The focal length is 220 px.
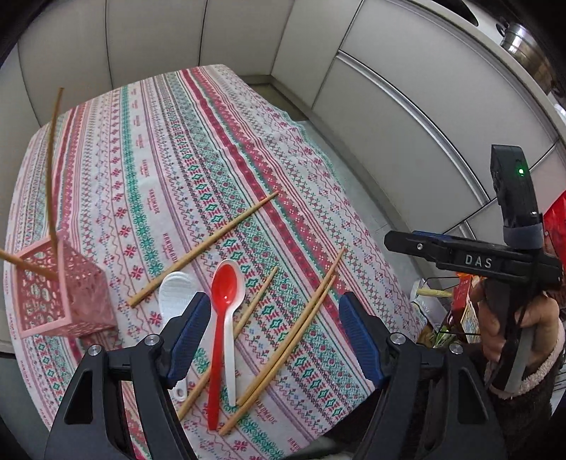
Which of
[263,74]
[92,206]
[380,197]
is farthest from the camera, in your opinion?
[263,74]

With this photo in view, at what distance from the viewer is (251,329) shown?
8.81 inches

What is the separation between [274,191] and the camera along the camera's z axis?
0.995 ft

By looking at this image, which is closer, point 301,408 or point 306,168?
point 301,408

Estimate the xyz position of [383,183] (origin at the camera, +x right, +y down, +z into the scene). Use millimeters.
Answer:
(397, -207, 723)

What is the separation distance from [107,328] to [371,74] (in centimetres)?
90.8

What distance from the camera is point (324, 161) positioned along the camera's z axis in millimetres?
360

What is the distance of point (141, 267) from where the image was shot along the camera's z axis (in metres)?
0.22

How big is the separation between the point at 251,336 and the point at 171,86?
1.745 feet

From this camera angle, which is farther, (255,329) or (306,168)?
(306,168)

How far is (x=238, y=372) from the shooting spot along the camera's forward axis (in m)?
0.20

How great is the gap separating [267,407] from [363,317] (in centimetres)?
18.6

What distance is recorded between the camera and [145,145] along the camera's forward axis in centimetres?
28.8

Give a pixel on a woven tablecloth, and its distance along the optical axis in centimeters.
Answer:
(198, 148), 30.9 centimeters

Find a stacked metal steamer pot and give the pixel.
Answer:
(527, 53)

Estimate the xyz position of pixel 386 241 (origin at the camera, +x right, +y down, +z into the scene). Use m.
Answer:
(0.100, 0.002, 0.180)

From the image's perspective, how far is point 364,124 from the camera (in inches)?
26.34

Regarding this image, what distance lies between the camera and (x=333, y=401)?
207 mm

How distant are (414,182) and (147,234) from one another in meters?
0.74
